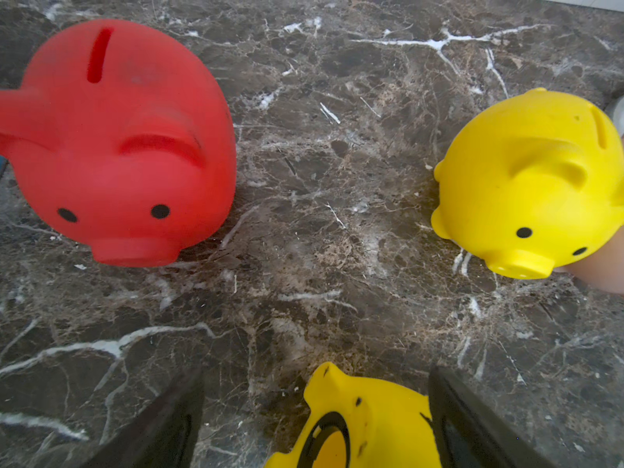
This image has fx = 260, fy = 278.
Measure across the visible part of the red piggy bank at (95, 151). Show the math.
Actual span ≈ 10.0 cm
Edge pixels: (37, 214), (189, 51)
Span in pixels = √((189 − 37)² + (214 − 51)²) = 223 px
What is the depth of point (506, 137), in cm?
15.8
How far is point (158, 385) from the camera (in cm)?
16.8
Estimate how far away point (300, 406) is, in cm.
17.7
